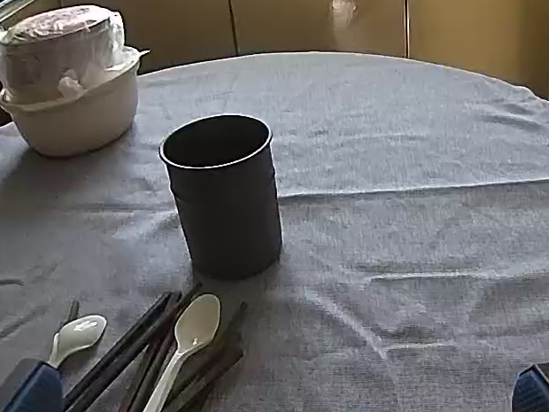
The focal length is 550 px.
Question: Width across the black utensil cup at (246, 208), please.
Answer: 7.2 cm

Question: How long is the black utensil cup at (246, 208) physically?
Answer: 12.5 cm

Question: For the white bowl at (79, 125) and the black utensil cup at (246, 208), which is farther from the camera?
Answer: the white bowl

